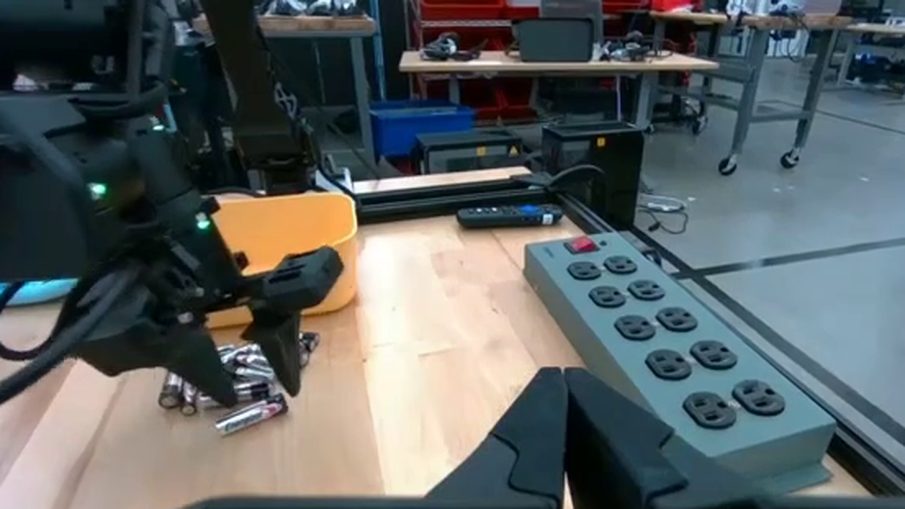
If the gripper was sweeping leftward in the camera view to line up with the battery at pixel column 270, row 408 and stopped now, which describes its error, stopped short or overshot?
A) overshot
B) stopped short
B
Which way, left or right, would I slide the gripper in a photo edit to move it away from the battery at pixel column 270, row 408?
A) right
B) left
A
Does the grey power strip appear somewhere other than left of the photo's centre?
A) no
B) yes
B
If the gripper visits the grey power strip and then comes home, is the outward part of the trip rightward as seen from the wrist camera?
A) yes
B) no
A
